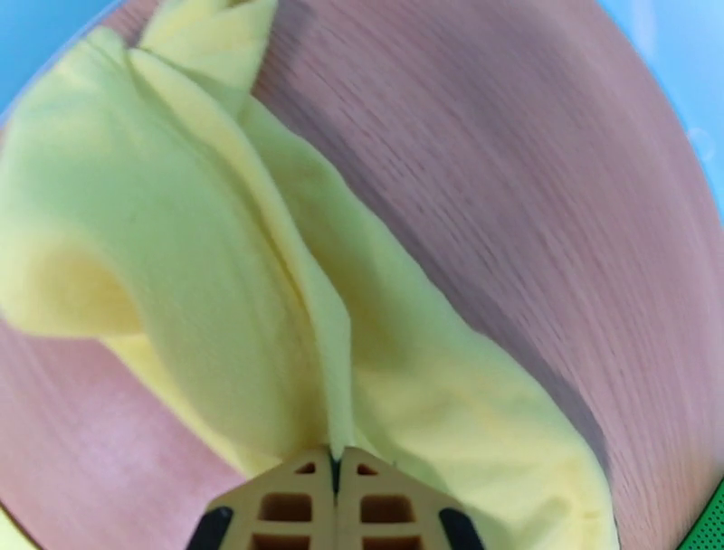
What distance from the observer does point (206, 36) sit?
4.10 inches

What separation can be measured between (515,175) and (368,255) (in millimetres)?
70

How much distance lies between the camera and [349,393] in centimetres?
9.6

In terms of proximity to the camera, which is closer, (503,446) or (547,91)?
(503,446)

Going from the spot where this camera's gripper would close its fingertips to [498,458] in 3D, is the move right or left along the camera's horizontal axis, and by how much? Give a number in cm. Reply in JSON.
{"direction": "right", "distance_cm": 5.1}

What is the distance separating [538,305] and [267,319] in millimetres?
99

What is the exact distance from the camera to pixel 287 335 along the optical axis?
101 millimetres

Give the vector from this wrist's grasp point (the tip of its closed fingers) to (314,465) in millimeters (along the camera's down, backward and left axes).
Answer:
(-6, 12, 8)

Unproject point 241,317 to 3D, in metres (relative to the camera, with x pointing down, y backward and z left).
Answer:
(0.010, -0.097, 0.026)

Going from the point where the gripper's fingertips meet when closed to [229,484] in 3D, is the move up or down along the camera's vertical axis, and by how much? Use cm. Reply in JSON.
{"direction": "down", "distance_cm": 2.7}

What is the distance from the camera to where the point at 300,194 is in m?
0.110

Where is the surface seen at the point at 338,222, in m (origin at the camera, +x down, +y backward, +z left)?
(-0.016, -0.109, 0.001)

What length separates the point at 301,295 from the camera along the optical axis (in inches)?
3.94

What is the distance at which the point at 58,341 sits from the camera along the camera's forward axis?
0.114 meters

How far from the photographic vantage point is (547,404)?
0.370ft

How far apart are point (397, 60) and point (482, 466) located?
0.150 metres

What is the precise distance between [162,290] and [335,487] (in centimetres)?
6.5

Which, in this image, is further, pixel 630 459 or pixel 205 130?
pixel 630 459

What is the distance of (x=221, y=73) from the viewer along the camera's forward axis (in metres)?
0.106

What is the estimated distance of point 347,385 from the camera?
0.096 m

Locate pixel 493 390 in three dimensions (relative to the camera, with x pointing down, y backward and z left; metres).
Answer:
(0.035, -0.110, -0.049)

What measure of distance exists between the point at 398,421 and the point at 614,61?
0.212 m

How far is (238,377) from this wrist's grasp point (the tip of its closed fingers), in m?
0.037

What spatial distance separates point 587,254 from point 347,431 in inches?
4.67
